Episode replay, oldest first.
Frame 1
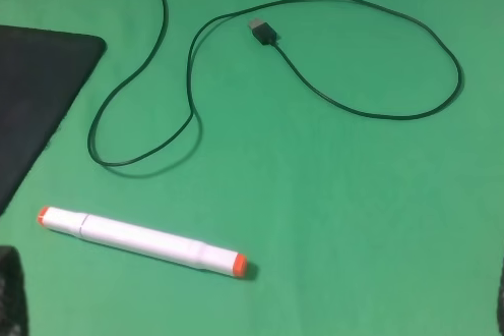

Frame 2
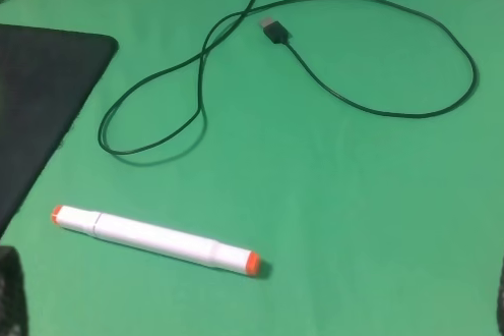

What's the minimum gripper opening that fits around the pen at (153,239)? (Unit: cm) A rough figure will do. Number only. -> 2
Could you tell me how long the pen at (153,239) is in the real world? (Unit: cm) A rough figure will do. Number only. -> 15
